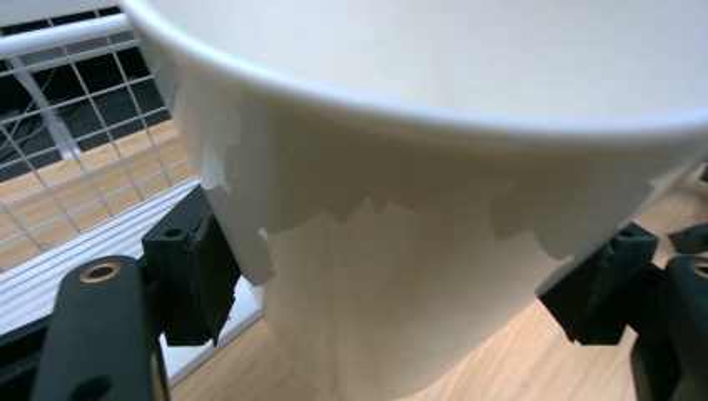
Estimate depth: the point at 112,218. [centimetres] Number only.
28.4
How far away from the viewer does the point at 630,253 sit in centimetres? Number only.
7.0
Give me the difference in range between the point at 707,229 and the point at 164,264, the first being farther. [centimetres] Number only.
19.5
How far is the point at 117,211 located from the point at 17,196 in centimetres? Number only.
9.5
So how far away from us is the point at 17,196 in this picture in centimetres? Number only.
31.0
